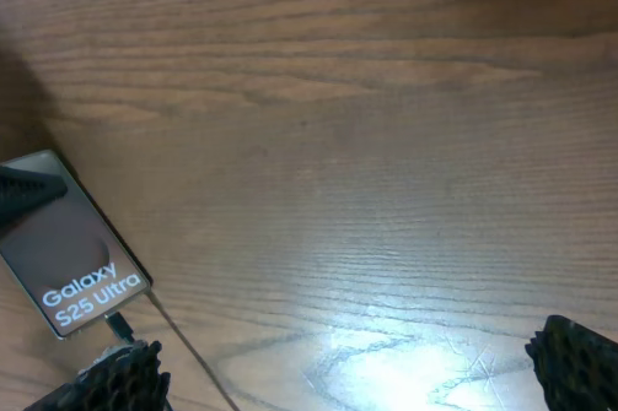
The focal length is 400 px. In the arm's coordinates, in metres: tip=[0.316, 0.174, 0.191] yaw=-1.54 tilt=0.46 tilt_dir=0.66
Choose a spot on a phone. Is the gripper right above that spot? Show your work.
Phone: pixel (81, 276)
Where the gripper would land: (413, 252)
Gap right in the picture ~ -0.281 m
Gap up in the picture ~ -0.031 m
Picture right, in the arm's axes = (cos(yaw), sin(yaw)) = (cos(-1.54), sin(-1.54)) = (0.031, -1.000)
Picture up, in the arm's axes = (-sin(yaw), cos(yaw)) = (1.000, 0.031)
Move = gap right * picture right + gap up * picture up = -0.281 * (0.031, -1.000) + (-0.031) * (1.000, 0.031) = (-0.040, 0.280) m
Target = tip + move = (0.316, 0.174) + (-0.040, 0.280) = (0.276, 0.454) m
Length of the move = sqrt((-0.040)**2 + 0.280**2) = 0.283 m
Lined up (within 0.02 m)? 0.283 >= 0.02, so no
